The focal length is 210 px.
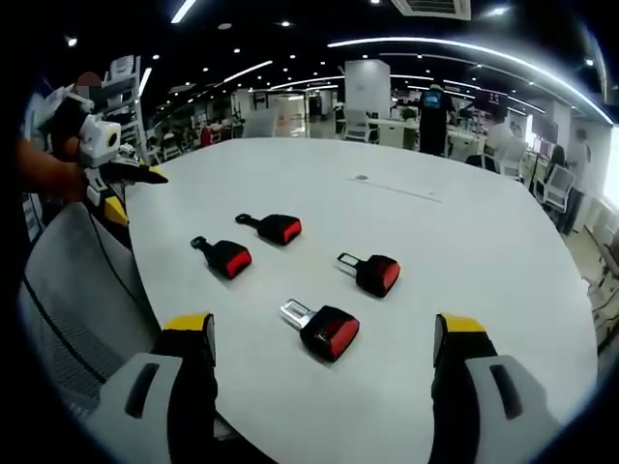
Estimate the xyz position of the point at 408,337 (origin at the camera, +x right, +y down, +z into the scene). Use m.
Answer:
(0.108, 0.127, 0.197)

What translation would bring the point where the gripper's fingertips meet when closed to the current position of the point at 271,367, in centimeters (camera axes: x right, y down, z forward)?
(-5.1, 8.5, 5.1)

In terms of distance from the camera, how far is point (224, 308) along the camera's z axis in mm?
241

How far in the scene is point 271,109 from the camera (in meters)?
1.525

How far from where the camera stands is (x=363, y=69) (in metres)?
3.970

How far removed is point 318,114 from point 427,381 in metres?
6.387

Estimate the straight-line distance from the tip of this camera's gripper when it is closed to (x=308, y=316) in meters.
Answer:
0.113

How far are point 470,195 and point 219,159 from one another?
48.53 inches

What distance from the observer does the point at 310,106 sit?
5.537 meters

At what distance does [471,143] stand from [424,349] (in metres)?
3.263

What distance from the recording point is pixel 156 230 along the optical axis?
0.416 m

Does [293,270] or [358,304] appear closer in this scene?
[358,304]

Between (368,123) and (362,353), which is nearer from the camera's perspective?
(362,353)

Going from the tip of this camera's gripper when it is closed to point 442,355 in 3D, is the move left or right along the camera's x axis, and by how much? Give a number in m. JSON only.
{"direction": "right", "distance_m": 0.055}

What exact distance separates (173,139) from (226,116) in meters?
1.993

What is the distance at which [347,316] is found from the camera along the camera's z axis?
0.199 m

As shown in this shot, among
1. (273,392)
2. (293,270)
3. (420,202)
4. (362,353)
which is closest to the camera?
(273,392)

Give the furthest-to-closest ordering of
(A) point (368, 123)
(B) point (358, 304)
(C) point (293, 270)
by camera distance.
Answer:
(A) point (368, 123) > (C) point (293, 270) > (B) point (358, 304)

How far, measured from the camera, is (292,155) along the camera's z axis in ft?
3.141

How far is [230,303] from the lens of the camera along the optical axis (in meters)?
0.250

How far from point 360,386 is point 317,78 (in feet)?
23.114

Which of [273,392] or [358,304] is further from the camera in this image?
[358,304]

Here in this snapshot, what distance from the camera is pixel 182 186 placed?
70.0 centimetres

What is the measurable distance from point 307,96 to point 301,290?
22.141 feet

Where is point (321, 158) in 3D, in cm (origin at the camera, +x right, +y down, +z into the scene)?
(2.5, -32.1, 89.2)

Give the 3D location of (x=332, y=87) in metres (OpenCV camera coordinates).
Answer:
(0.499, -4.396, 5.269)

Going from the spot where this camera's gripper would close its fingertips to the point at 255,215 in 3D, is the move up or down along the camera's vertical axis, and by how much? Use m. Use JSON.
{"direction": "up", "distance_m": 0.093}
